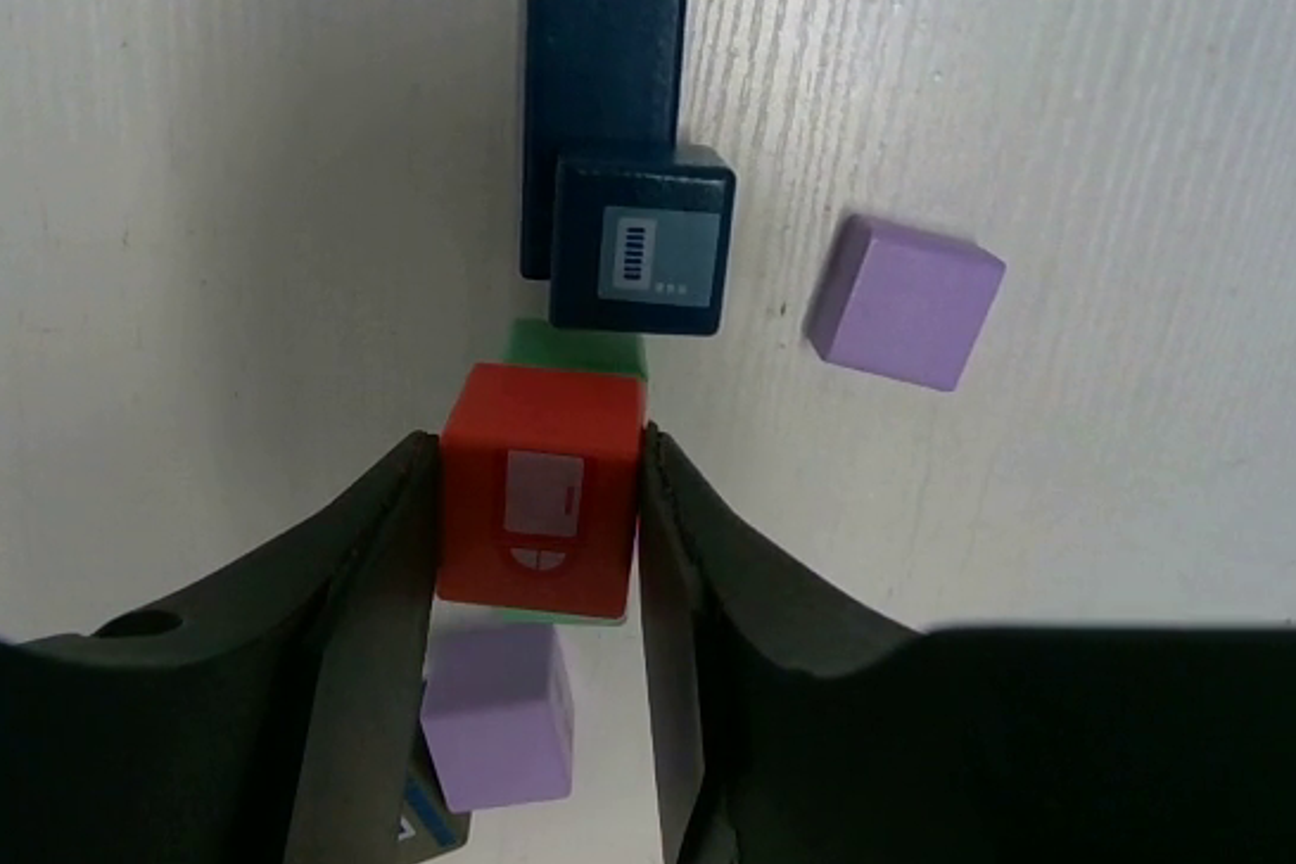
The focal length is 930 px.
Operator: If a gradient fades the image to black at its bottom edge, which of the purple block at (x=907, y=293) or the red-orange block at (x=540, y=442) would be dimmed more?
A) the purple block
B) the red-orange block
Robot: B) the red-orange block
Operator: Someone meant to say 'the left one' of the green block at (x=535, y=345) and the purple block at (x=907, y=293), as the camera sees them, but said 'the right one' by mistake. Which did they intend, the purple block at (x=907, y=293) or the green block at (x=535, y=345)?
A) the purple block
B) the green block
Robot: B) the green block
Operator: If the two vertical halves of the frame changed places, would the purple block at (x=907, y=293) be found to the right of the centre line?
A) no
B) yes
Robot: A) no
